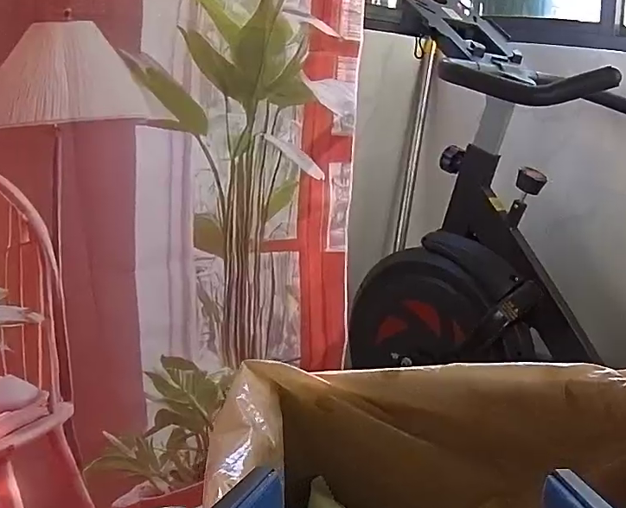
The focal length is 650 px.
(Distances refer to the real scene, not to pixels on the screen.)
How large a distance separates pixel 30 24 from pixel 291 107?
413mm

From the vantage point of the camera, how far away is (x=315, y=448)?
312 mm

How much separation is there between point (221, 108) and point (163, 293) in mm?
259

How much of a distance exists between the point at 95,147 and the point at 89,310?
0.667ft

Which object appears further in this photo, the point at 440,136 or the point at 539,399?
the point at 440,136

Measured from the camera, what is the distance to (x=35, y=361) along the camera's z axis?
0.742 metres

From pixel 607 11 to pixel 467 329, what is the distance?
0.813 meters

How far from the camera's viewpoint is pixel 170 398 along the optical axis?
89.8cm

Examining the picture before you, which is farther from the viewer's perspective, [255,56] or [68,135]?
[255,56]

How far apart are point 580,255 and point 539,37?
1.741ft

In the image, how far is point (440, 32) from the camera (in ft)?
3.489

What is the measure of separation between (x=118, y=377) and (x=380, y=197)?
0.904 m

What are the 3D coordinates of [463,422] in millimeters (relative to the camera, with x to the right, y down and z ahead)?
(75, 85, 312)

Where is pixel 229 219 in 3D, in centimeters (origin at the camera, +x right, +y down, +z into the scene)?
(-11.8, -5.0, 91.1)

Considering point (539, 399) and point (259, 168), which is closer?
point (539, 399)

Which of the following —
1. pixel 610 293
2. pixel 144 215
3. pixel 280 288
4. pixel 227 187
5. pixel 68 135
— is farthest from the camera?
pixel 610 293

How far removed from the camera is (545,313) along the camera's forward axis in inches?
42.77

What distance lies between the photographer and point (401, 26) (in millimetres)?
1457

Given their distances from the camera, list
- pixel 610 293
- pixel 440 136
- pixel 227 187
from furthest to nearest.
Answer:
pixel 440 136
pixel 610 293
pixel 227 187

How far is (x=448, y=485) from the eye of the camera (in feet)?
1.026

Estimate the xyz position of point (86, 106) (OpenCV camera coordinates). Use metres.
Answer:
(-0.270, -0.178, 0.723)

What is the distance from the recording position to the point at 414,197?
1.585 m

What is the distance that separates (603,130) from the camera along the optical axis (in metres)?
1.227
